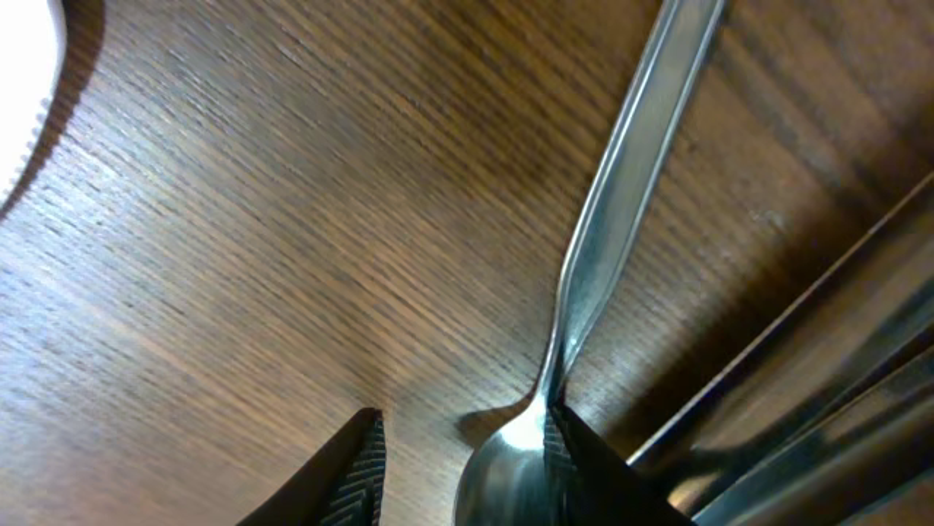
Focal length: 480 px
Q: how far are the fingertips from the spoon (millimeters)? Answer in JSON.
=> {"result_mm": 21}
